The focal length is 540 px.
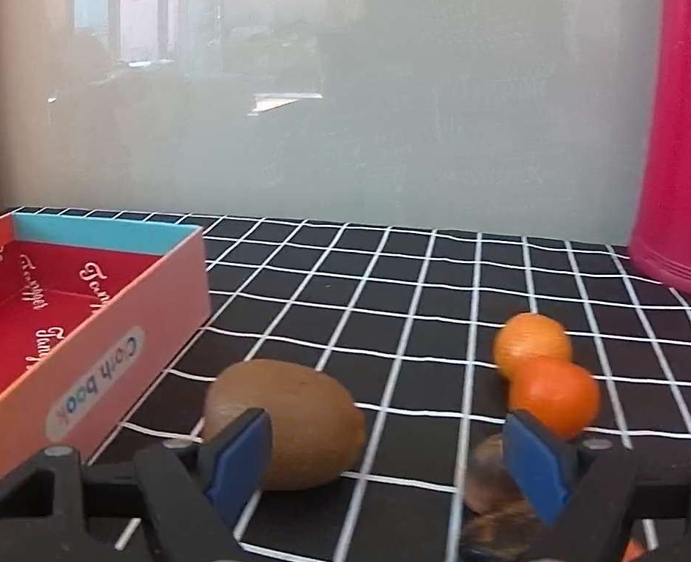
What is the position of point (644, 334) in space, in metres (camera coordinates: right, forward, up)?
(0.185, 0.300, -0.033)

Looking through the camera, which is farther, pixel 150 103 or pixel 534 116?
pixel 150 103

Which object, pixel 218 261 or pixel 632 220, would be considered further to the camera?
pixel 632 220

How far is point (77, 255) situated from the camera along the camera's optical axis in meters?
0.333

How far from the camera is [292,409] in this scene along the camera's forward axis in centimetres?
18.6

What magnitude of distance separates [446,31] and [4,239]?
388mm

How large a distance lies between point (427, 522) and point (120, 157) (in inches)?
20.08

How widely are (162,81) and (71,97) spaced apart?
5.04 inches

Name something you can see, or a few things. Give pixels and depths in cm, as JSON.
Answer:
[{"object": "kiwi", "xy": [290, 423], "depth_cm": 18.4}, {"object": "box", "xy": [122, 371], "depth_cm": 23.1}]

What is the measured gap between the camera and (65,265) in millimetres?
338

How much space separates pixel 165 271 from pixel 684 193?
1.156 feet

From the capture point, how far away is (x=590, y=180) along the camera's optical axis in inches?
17.63

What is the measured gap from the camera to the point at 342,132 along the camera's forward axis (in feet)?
1.600

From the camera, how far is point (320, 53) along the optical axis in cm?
46.4

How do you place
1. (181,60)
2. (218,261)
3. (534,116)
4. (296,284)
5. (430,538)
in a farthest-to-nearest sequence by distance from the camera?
(181,60)
(534,116)
(218,261)
(296,284)
(430,538)

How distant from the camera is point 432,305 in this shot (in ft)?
1.117

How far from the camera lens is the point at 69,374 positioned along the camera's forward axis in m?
0.191

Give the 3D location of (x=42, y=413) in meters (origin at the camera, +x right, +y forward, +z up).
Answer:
(-0.113, 0.175, -0.048)
